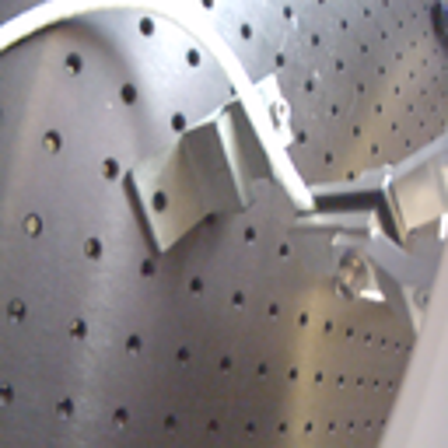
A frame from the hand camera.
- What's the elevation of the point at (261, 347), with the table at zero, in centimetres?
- About 0 centimeters
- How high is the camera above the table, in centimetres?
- About 14 centimeters
